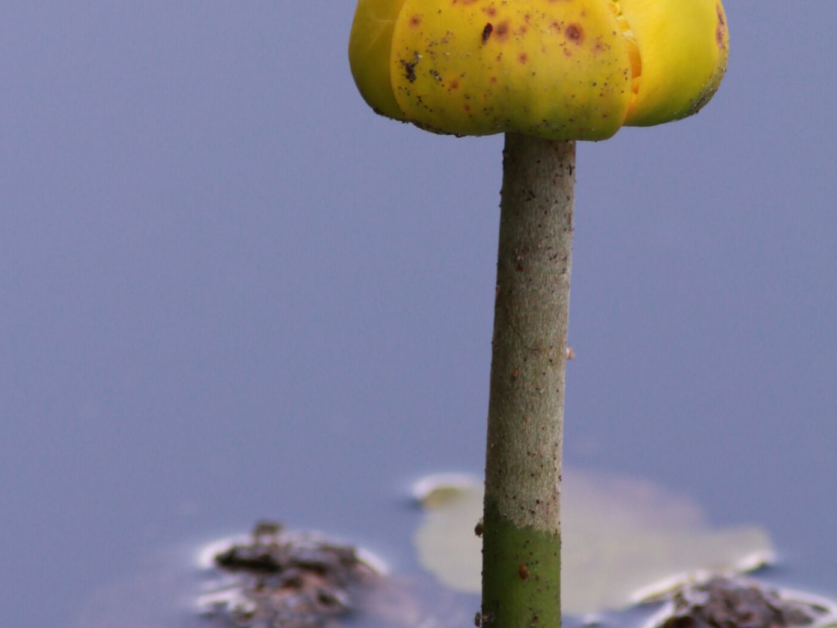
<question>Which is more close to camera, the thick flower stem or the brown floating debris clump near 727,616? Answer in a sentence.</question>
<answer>That would be the thick flower stem.</answer>
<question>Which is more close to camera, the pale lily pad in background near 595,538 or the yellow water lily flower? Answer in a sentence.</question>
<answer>That would be the yellow water lily flower.</answer>
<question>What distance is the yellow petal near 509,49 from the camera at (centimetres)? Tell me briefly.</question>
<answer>Close to 24.1 cm.</answer>
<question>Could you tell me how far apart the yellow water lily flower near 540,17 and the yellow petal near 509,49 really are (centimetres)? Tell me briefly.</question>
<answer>roughly 0.5 cm</answer>
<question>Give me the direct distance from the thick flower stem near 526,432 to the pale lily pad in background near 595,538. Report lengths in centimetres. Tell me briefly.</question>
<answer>Close to 8.5 cm.</answer>
